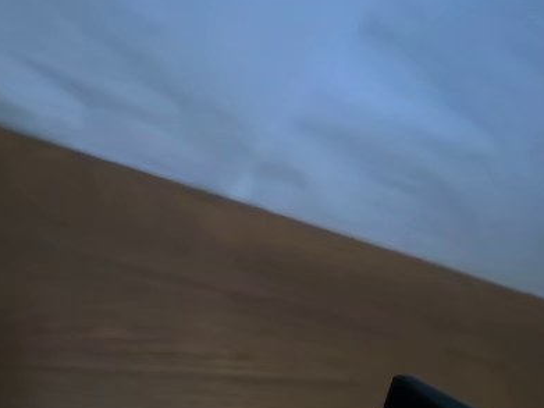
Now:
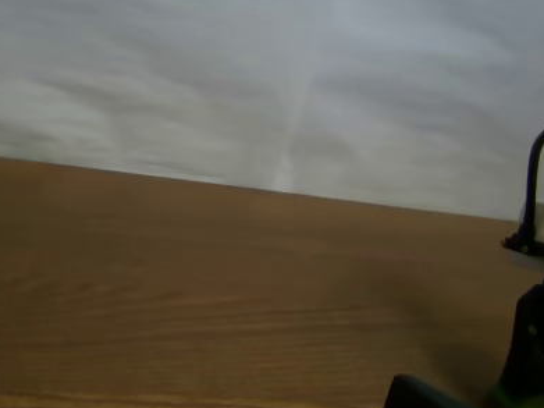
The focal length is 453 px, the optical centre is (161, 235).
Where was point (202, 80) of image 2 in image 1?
[177, 93]
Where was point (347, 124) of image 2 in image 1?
[311, 160]
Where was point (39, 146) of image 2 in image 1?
[11, 115]
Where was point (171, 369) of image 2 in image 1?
[54, 403]
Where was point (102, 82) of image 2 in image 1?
[77, 74]
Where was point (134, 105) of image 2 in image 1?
[106, 100]
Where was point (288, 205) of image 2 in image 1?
[233, 220]
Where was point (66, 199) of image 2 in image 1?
[21, 189]
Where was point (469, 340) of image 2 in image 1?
[313, 404]
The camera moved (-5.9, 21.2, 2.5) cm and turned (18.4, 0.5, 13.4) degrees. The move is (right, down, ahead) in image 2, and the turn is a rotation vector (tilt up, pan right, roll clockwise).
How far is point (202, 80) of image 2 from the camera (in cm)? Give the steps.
Same point in image 1: (177, 93)
Lens distortion: small
With the camera's turn undone = (177, 93) rotated by (-18.4, -0.5, -13.4) degrees = (157, 242)
Parallax in y = 242 - 80 = 162 px
Pixels from centre = 242 - 235 = 7 px
Depth = (focal length * move down - pixels from centre * move ahead) / parallax = (453 * 21.2 - 7 * 2.5) / 162 = (9603.6 - 17.5) / 162 = 9586.1 / 162 = 59.2 cm
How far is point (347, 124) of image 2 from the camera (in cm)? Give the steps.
Same point in image 1: (311, 160)
Lens distortion: small
With the camera's turn undone = (311, 160) rotated by (-18.4, -0.5, -13.4) degrees = (300, 273)
Parallax in y = 273 - 124 = 149 px
Pixels from centre = 273 - 235 = 38 px
Depth = (focal length * move down - pixels from centre * move ahead) / parallax = (453 * 21.2 - 38 * 2.5) / 149 = (9603.6 - 95) / 149 = 9508.6 / 149 = 63.8 cm
